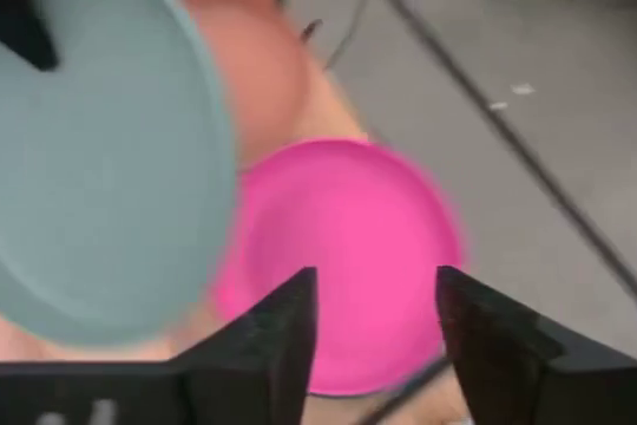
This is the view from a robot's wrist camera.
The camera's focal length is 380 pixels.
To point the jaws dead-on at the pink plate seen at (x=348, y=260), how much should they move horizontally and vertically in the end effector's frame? Move 0.9cm left and 9.1cm down.
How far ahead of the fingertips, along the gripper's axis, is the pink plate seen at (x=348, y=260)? Estimated 18.7cm.
